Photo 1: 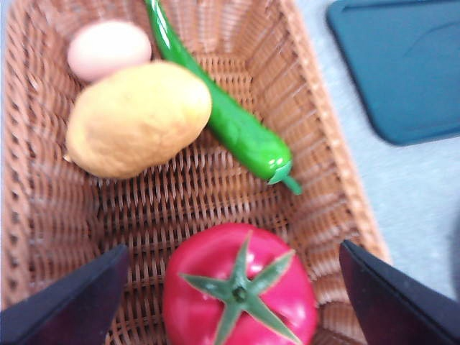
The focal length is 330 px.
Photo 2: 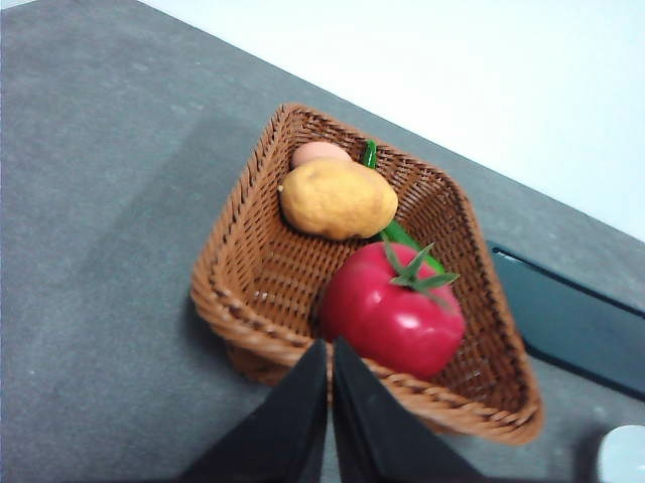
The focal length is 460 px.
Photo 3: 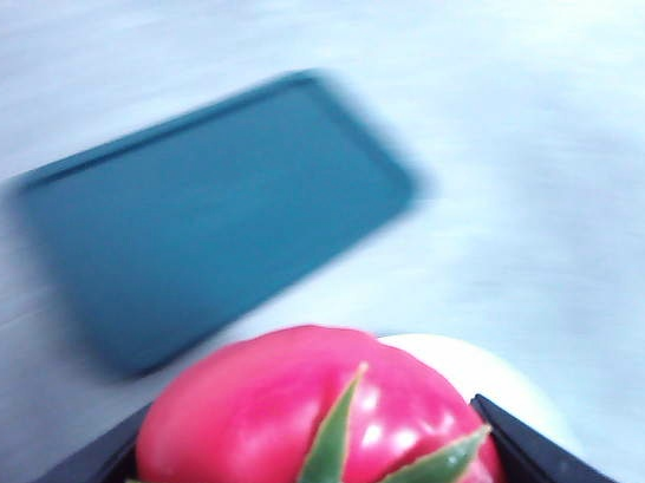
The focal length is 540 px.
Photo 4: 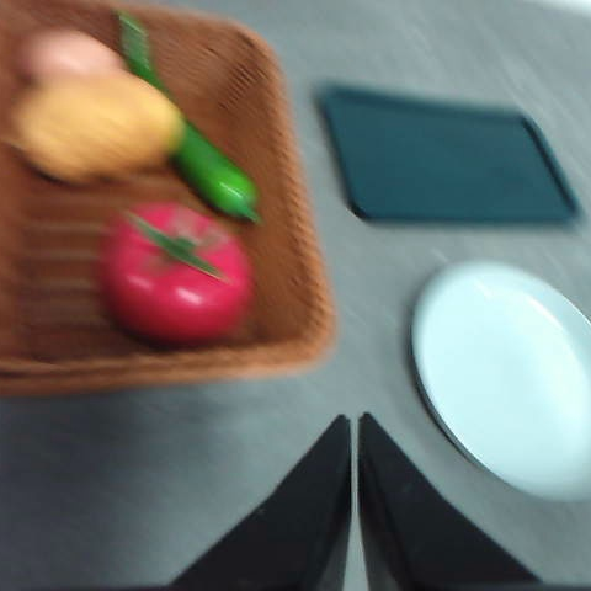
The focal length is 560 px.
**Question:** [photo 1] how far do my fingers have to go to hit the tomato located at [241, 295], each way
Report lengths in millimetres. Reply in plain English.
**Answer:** Move the gripper 2 millimetres right, 35 millimetres down and 17 millimetres forward.

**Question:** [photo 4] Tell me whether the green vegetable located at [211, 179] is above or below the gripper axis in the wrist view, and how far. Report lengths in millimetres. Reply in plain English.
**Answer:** Just 13 millimetres up.

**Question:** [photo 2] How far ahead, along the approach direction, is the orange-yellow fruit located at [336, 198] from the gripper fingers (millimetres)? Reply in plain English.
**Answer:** 217 millimetres from the fingertips.

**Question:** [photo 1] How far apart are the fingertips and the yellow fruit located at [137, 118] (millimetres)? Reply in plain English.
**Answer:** It's 108 millimetres.

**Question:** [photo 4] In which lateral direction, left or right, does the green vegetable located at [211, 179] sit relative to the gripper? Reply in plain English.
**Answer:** Left!

